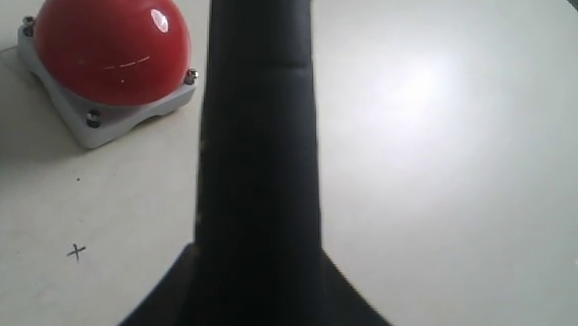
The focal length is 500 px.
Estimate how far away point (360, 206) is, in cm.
37.6
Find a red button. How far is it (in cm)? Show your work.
Pixel: (113, 40)
Endpoints: (34, 38), (189, 38)
Size in pixels = 189 - 34 = 155 px
Real size ≈ 8.6 cm
Distance from the camera = focal length · real size / size in pixels = 500 · 8.6 / 155 = 27.7 cm
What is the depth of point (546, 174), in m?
0.491
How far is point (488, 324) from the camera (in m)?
0.374
